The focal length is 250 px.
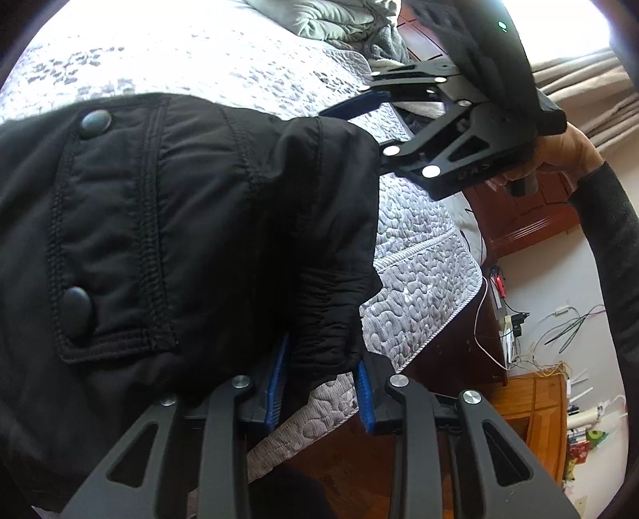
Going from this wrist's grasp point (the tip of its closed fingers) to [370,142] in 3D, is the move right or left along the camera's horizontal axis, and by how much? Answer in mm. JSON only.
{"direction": "right", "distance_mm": 28}

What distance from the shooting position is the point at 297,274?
112 millimetres

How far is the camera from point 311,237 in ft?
0.362

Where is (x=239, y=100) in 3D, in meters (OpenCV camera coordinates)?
(-0.105, -0.226, 0.255)

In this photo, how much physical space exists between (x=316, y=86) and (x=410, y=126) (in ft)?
1.446

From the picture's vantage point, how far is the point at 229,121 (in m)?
0.091

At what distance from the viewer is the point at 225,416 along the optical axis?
0.199ft

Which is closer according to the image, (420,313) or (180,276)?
(180,276)

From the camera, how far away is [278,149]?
9.7 centimetres

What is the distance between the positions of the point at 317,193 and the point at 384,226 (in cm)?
26.5

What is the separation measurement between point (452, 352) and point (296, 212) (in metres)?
1.022

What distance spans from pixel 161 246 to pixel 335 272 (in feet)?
0.251

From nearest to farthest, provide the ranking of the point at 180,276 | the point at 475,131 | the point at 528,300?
the point at 180,276, the point at 475,131, the point at 528,300

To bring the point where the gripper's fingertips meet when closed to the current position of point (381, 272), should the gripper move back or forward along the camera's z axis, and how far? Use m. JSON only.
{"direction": "forward", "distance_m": 0.195}

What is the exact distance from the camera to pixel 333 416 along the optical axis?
0.685 ft

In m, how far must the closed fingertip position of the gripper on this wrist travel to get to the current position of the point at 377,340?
0.169

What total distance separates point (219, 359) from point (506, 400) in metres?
1.274

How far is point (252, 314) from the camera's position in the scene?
0.097 meters

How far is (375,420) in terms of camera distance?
6.5 cm

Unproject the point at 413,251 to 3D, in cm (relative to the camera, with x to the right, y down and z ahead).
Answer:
(16.5, -3.4, 40.4)

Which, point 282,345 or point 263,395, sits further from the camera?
point 282,345

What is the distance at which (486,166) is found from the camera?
9.4 centimetres

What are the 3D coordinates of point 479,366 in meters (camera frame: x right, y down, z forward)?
(0.673, 0.401, 0.810)

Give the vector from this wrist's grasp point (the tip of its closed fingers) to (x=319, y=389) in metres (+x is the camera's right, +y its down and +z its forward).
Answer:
(0.000, 0.075, 0.077)

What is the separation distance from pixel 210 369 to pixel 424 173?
126 millimetres

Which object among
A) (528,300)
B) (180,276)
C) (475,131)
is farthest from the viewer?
(528,300)

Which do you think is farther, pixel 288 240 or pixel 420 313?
pixel 420 313
